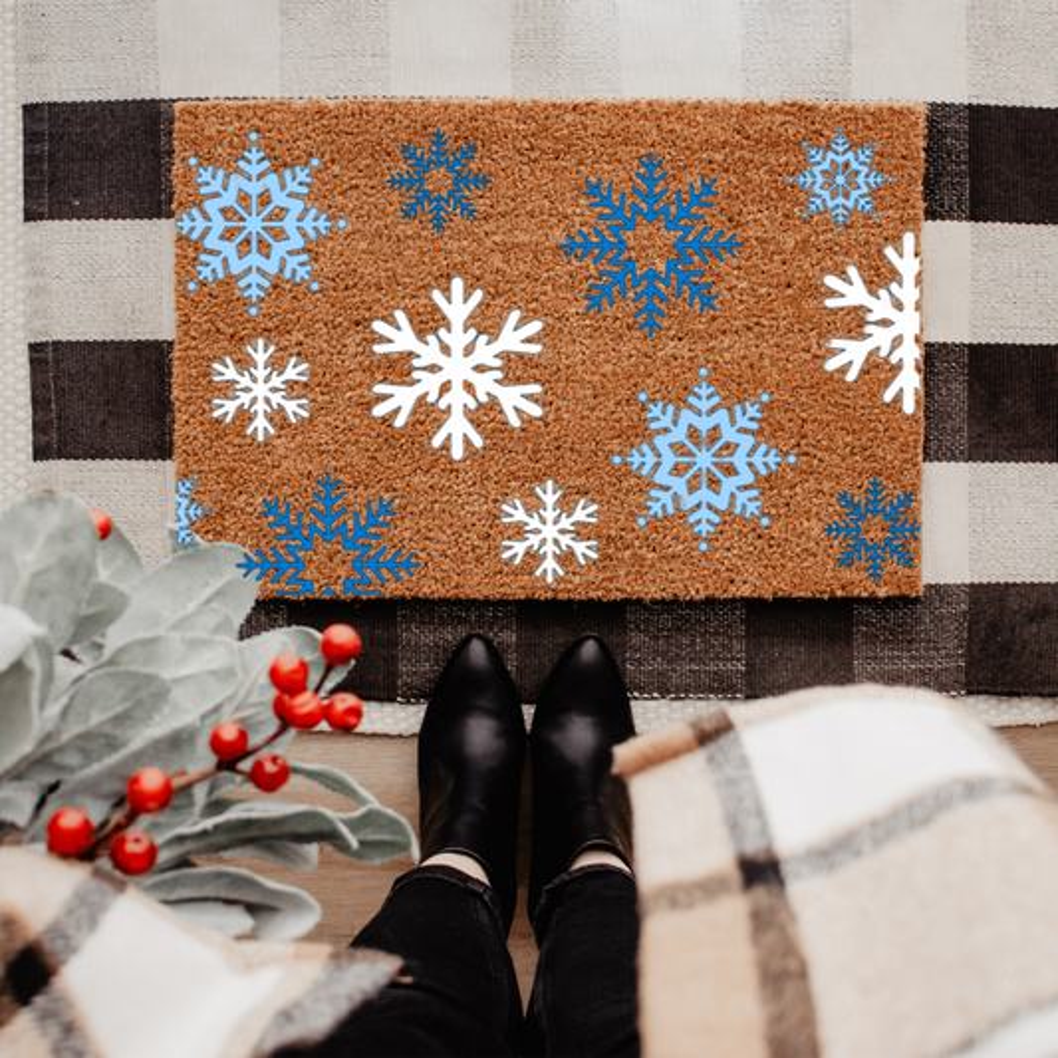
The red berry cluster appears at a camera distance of 38.3 cm.
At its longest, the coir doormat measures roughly 61.5 cm.
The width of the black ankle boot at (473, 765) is 8.6 cm.
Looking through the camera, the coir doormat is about 74.4 cm away.
